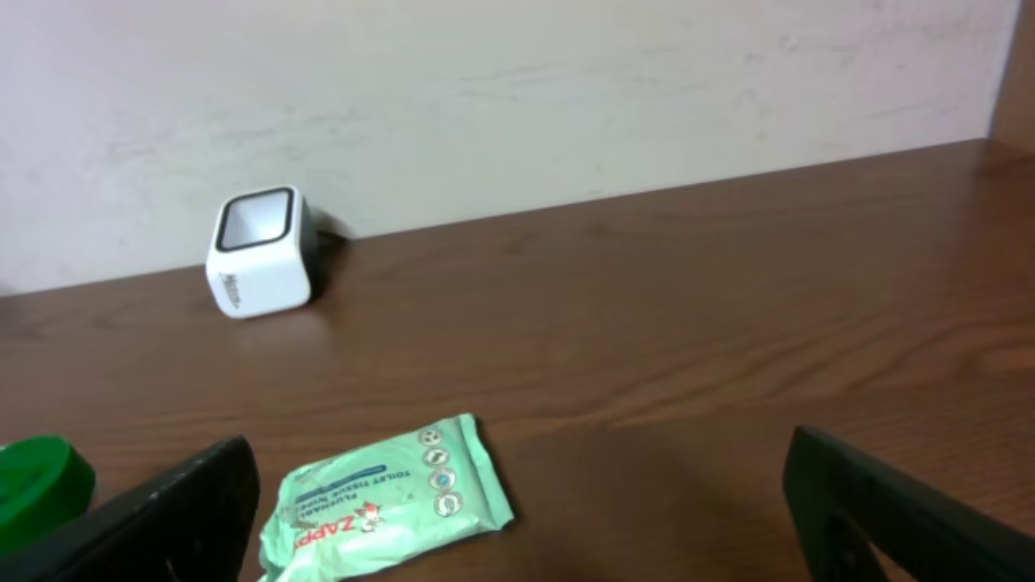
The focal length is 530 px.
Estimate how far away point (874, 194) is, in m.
0.51
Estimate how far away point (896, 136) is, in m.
0.57
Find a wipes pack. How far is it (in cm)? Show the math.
Pixel: (380, 493)
Endpoints: (261, 545), (494, 468)
Size in the image = √((494 - 261)² + (545 - 468)²) = 245 px
Physical size ≈ 12.2 cm
Distance = focal length × physical size / size in the image = 530 × 12.2 / 245 = 26.4 cm
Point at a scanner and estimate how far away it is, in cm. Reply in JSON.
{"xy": [259, 251], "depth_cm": 46.8}
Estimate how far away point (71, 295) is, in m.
0.61
